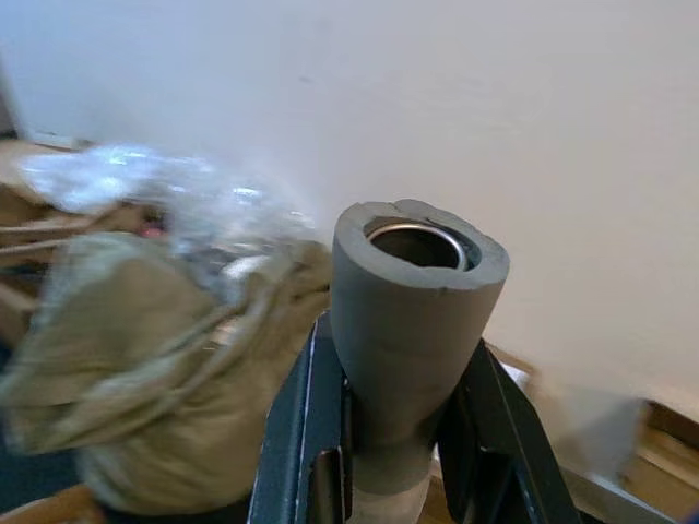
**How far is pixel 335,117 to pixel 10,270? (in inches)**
30.4

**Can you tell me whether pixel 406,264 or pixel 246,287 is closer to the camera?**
pixel 406,264

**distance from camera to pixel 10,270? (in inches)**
37.3

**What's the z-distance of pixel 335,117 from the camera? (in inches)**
33.0

